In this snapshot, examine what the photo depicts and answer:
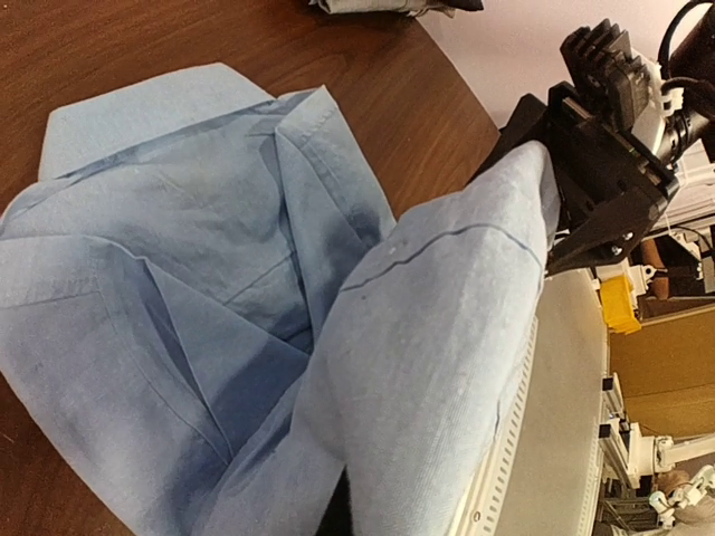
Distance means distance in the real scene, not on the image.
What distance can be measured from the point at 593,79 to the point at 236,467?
0.769 ft

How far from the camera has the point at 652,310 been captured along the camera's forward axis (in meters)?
2.367

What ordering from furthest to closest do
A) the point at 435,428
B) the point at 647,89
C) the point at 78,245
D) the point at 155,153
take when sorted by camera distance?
the point at 155,153, the point at 78,245, the point at 647,89, the point at 435,428

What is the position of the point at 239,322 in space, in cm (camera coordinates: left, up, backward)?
(6.6, -2.2, -18.7)

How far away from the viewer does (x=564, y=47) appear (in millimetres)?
124

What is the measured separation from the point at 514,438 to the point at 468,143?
1.218 ft

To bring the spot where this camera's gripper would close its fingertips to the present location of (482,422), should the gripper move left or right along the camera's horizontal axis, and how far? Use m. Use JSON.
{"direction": "right", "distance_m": 0.024}

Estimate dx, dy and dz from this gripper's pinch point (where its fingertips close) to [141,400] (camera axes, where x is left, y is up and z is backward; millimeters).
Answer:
(103, -1, -50)

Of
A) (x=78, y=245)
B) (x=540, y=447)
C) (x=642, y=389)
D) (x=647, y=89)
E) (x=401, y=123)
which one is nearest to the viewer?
(x=647, y=89)

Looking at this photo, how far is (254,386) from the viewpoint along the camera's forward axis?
0.585 feet

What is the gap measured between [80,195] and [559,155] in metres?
0.275

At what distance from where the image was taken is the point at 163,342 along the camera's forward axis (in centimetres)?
15.8

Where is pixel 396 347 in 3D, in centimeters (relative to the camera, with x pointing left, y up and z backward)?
(-0.7, -1.6, -8.9)

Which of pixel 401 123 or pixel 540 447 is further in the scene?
pixel 540 447

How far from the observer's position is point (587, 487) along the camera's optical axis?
53.7 centimetres

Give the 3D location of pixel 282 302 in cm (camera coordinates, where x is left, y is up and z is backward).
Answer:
(4.9, -1.3, -21.2)

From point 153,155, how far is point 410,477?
0.199 meters

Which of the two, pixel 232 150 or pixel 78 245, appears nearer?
pixel 78 245

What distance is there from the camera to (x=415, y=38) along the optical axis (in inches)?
17.80

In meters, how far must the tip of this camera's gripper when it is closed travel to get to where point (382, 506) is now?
0.028

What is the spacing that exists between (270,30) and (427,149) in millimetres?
202

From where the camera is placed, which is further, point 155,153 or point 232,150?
point 232,150

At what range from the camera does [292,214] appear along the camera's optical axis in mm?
223

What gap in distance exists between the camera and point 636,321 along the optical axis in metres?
0.768

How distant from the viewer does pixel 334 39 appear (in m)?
0.322

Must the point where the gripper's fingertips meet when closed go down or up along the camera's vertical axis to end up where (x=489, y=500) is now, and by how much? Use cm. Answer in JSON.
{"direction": "down", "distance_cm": 16.8}

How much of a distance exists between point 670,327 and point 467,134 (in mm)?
2731
